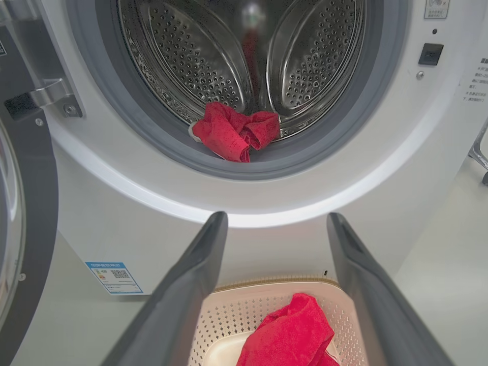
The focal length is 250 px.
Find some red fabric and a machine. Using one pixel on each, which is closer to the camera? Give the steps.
Red fabric: pixel (229, 131), depth ≈ 30.5 cm
Machine: pixel (93, 74), depth ≈ 24.6 cm
Depths: 24.6 < 30.5
Closer: machine
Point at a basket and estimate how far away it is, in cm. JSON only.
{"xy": [238, 305], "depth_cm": 39.1}
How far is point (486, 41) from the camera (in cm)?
23.1
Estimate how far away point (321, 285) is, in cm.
38.0
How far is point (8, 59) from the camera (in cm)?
19.3
